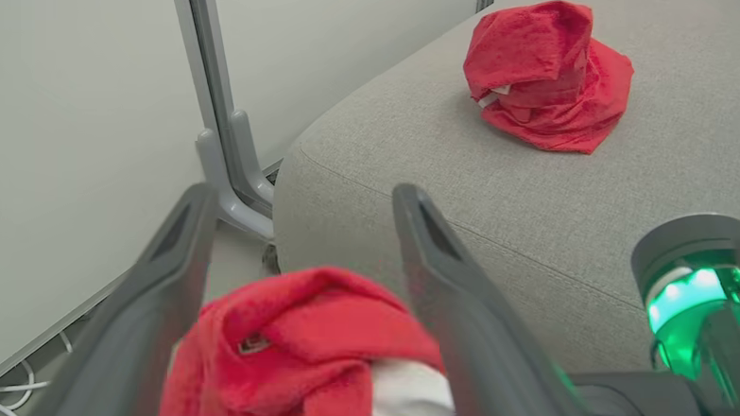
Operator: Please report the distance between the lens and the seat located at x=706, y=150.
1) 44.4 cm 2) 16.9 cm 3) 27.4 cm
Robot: 1) 44.4 cm
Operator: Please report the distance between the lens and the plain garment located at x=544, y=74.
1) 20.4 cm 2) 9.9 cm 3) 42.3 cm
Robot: 3) 42.3 cm
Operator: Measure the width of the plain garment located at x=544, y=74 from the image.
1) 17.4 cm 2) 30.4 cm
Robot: 1) 17.4 cm
